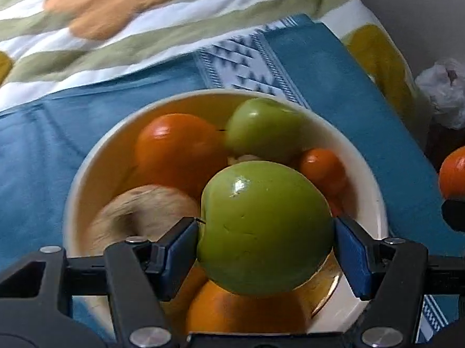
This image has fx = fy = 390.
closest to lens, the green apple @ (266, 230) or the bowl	the green apple
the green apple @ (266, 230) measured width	4.7 centimeters
